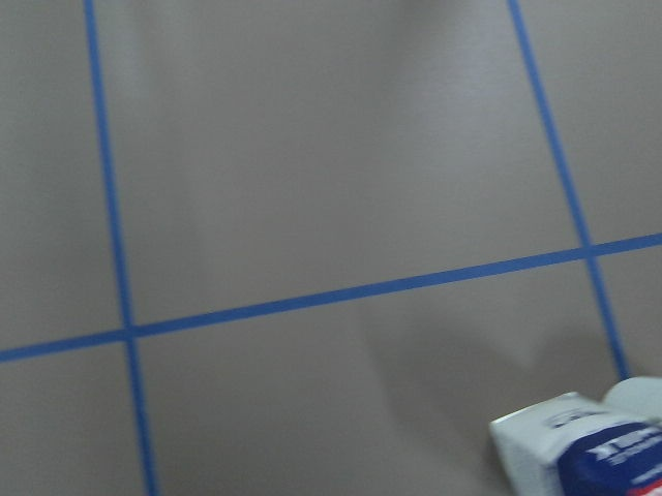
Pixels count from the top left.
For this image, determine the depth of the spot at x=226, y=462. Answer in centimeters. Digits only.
38.7

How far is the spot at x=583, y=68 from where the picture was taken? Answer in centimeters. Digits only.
43.7

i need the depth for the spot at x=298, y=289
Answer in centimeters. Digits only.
40.8

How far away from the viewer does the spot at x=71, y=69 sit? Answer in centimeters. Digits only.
44.0

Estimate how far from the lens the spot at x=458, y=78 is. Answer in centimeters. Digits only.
43.6

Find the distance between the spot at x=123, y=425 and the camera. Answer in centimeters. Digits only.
39.1

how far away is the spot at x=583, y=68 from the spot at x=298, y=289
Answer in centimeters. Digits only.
32.7

